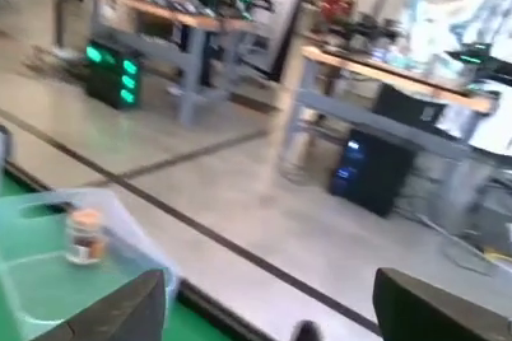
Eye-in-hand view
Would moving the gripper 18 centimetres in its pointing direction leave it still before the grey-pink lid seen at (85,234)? Yes
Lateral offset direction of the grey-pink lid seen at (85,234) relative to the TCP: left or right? Left
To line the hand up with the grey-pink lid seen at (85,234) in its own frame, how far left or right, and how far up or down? Left: 17.2 centimetres / down: 12.3 centimetres
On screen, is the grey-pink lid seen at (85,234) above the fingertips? Yes
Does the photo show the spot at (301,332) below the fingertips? Yes
